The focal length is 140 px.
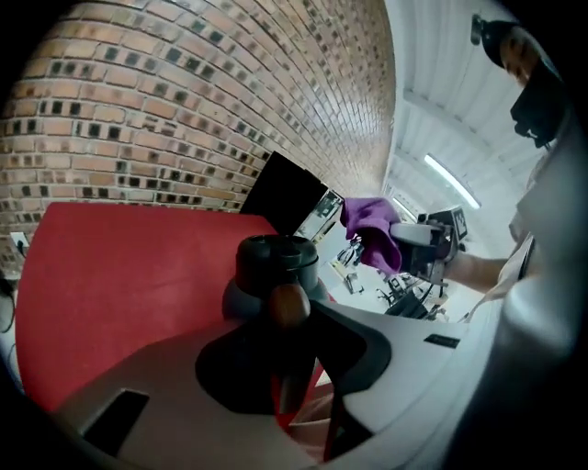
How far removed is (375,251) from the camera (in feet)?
0.661

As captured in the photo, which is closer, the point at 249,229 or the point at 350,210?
the point at 350,210

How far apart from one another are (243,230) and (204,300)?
0.308 metres

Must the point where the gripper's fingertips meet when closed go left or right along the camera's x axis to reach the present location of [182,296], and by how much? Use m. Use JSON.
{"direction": "left", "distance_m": 0.216}

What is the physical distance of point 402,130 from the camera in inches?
76.42

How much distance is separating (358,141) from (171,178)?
1.652 meters

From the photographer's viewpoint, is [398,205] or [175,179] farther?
[398,205]

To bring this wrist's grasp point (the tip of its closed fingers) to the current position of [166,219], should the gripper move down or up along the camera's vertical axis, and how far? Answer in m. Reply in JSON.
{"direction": "up", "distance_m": 0.081}

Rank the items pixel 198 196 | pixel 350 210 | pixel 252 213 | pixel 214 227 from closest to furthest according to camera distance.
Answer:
pixel 350 210 → pixel 214 227 → pixel 198 196 → pixel 252 213

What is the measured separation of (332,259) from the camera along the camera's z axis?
5.418 ft

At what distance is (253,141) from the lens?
0.620m

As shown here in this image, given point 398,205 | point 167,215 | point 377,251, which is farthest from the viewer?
point 398,205

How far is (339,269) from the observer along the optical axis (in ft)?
7.034

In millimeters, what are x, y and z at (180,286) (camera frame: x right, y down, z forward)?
(-219, 115, 224)

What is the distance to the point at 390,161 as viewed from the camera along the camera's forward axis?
2771 mm

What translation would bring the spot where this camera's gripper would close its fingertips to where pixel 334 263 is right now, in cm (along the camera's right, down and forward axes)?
(74.8, 52.0, 210.6)

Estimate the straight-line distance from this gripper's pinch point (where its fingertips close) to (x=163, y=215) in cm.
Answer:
43.1

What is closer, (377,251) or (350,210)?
(377,251)

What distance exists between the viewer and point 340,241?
1.579m

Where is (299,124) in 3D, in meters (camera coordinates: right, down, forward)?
(0.056, -0.623, 0.699)

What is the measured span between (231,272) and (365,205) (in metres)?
0.341

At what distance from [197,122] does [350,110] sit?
1.079m

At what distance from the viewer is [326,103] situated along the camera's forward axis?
677 mm

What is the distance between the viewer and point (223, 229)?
0.440 metres

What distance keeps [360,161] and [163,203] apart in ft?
6.855

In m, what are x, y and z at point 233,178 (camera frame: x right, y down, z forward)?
(-0.307, -0.283, 0.706)

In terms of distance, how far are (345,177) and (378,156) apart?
1.025 metres
